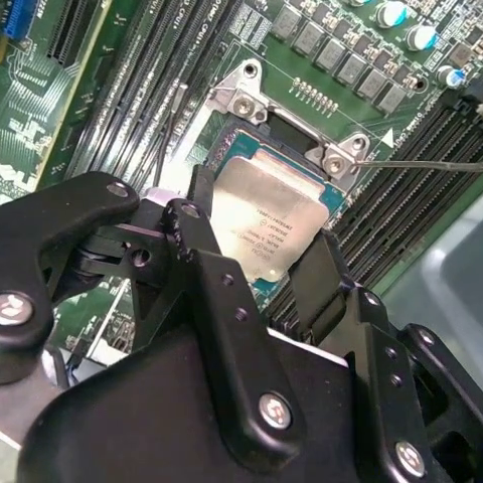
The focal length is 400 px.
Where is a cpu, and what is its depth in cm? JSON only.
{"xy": [267, 213], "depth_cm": 14.2}
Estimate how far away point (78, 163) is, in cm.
18.1
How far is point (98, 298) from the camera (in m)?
0.221
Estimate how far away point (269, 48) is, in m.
0.158
